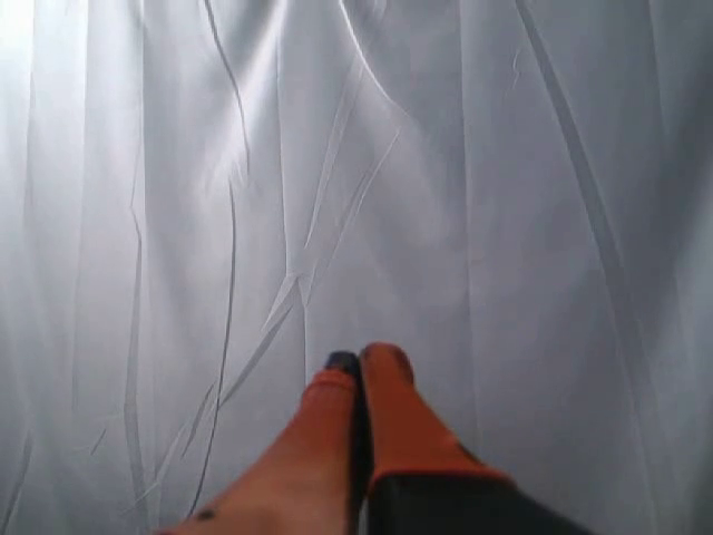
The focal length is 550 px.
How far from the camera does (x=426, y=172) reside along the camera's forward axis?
0.783 metres

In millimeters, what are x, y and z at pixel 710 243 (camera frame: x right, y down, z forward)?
(437, -2, 683)

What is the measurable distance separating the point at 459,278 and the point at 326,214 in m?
0.219

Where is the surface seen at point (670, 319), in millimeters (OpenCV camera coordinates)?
(394, 93, 693)

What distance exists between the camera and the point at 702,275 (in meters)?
0.684

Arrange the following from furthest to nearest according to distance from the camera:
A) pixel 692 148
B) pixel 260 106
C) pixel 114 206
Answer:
1. pixel 114 206
2. pixel 260 106
3. pixel 692 148

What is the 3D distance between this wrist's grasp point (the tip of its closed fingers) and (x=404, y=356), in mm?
656

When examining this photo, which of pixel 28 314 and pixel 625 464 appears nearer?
pixel 625 464

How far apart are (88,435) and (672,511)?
2.846 feet

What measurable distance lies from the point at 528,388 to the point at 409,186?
1.050ft

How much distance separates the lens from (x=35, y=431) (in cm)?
93.9

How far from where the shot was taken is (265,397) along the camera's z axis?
2.792 ft

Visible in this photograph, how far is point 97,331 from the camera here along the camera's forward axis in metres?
0.936

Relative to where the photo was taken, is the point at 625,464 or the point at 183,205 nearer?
the point at 625,464

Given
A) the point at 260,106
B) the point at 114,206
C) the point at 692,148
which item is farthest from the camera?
the point at 114,206

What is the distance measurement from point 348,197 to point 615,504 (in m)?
0.538

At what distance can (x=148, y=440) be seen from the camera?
2.935 feet

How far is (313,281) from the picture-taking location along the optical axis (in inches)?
32.82

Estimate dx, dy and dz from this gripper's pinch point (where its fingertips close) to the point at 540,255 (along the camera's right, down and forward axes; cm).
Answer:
(24.6, -1.9, 61.5)

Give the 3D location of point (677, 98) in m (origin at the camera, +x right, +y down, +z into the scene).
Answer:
(0.406, -0.184, 0.698)

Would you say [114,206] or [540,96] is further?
[114,206]

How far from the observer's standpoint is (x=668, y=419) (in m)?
0.692

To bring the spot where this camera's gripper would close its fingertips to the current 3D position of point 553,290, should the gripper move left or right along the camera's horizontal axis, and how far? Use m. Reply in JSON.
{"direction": "right", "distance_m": 0.261}

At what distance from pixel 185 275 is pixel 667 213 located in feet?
2.312

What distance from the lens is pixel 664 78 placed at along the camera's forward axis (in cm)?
70.3

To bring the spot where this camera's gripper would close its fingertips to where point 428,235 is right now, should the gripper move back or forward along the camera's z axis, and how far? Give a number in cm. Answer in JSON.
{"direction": "forward", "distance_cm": 66.2}

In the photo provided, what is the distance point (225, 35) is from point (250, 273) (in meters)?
0.388
